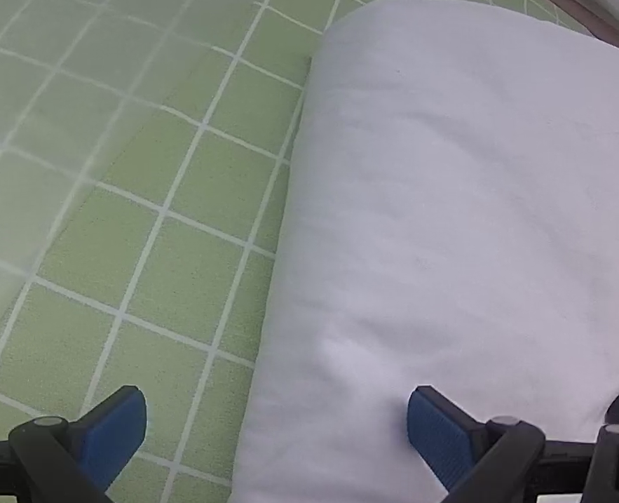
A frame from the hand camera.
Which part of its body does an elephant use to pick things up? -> An elephant uses its trunk to pick things up.
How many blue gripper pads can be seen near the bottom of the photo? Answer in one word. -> Two
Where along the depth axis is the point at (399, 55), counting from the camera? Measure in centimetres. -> 20.3 centimeters
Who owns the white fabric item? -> The photo doesn't show who owns it, so I can't tell.
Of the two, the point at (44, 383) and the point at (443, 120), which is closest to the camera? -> The point at (44, 383)
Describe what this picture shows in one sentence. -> A smooth white fabric item lies on a green surface with a white grid pattern, with the blue-padded tips of a gripper visible along the bottom edge.
